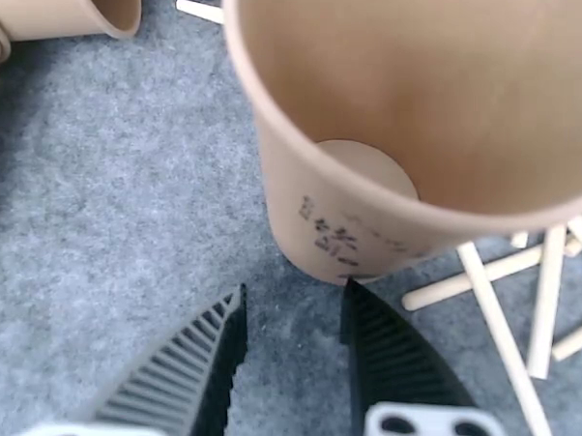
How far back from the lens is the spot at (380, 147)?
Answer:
Maybe 5.7 in.
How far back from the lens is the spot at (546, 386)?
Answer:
Maybe 5.2 in.
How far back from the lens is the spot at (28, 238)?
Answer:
Maybe 5.5 in.
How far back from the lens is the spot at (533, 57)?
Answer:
Maybe 3.3 in.
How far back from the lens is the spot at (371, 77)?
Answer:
Maybe 4.6 in.
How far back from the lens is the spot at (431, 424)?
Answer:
Maybe 2.7 in.
